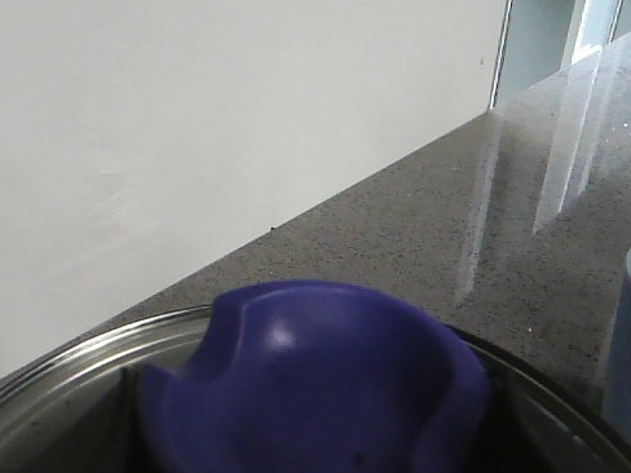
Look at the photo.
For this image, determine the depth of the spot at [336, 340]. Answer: 0.122 m
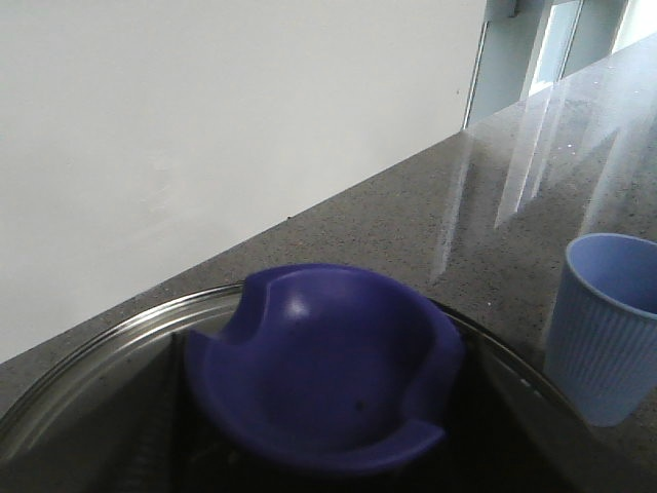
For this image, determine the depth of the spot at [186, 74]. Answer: 0.360 m
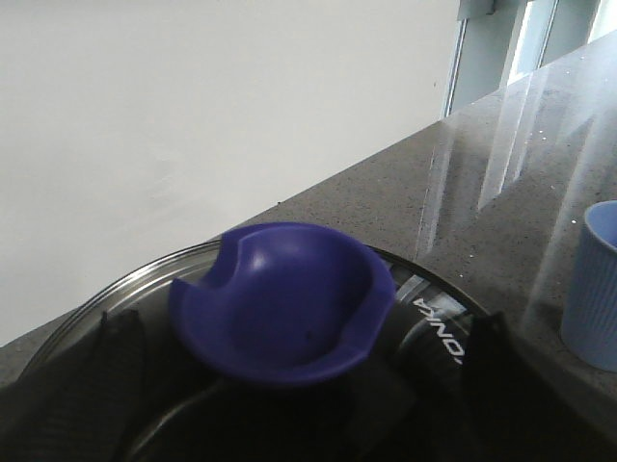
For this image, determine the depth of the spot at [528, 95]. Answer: 0.880 m
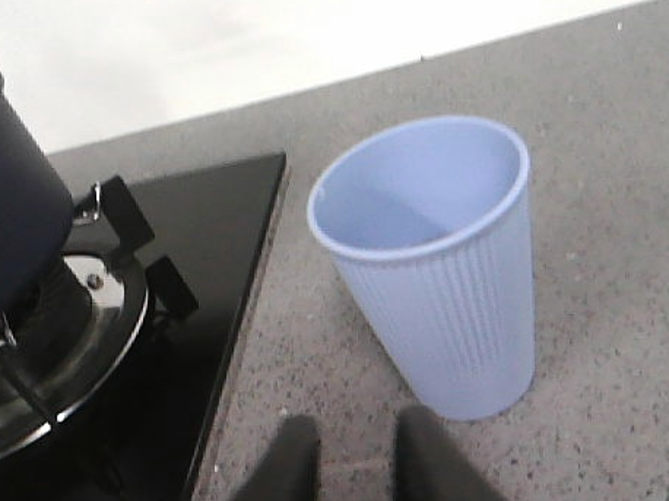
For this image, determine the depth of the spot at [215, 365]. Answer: 0.373 m
